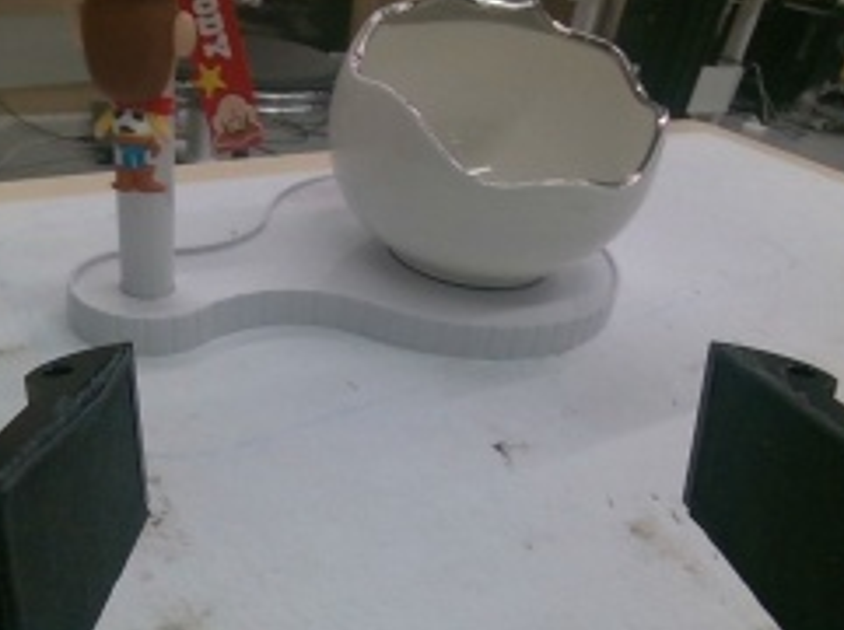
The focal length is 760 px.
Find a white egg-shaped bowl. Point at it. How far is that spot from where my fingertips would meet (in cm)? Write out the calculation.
Where the fingertips would meet: pixel (420, 424), depth ≈ 11.2 cm
White egg-shaped bowl: pixel (495, 124), depth ≈ 36.4 cm
Ahead = object depth - fingertip depth = 36.4 - 11.2 = 25.2 cm
Right of the fingertips ≈ 6.1 cm
Down from the fingertips ≈ -12.9 cm
Straight-line distance = √(ahead² + right² + down²) = √(25.2² + 6.1² + (-12.9)²) = 29.0 cm
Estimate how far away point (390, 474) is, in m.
0.24
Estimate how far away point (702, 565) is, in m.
0.22
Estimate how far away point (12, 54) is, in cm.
166.4
